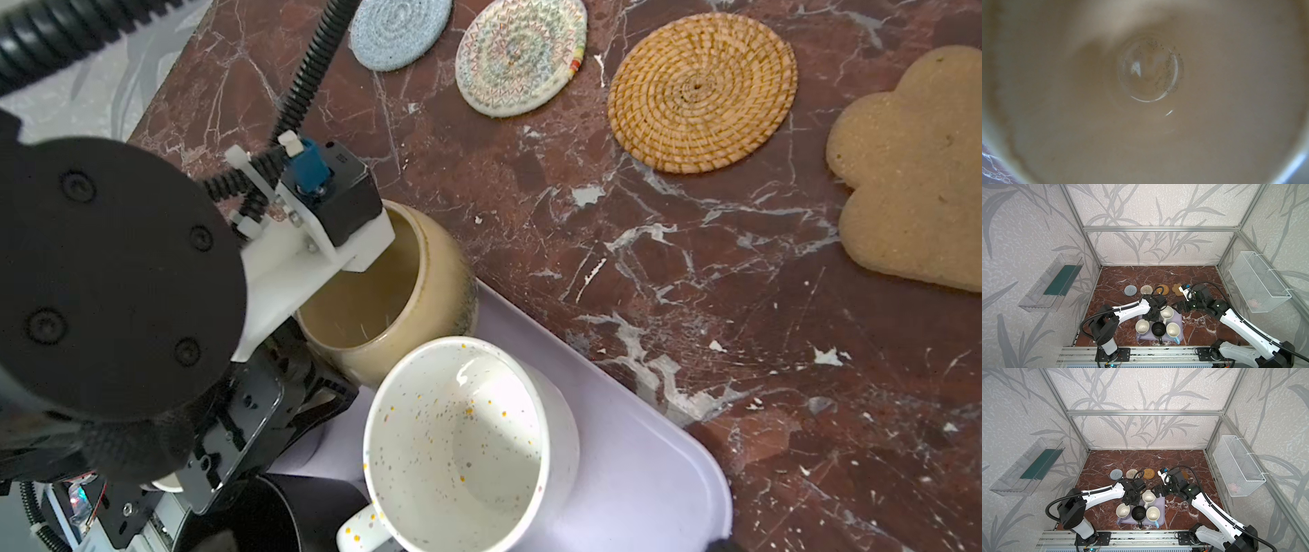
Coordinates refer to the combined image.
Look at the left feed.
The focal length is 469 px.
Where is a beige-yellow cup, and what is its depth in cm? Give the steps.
Pixel: (425, 298)
Endpoints: (343, 373), (449, 234)
Size in pixels = sqrt((449 - 343)^2 + (373 - 234)^2) = 175 px
Physical size: about 9.0 cm
Distance from the camera = focal length * physical size / size in pixels = 469 * 9.0 / 175 = 24.1 cm
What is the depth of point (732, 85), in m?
0.29
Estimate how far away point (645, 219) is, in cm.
29.4
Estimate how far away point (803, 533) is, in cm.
22.4
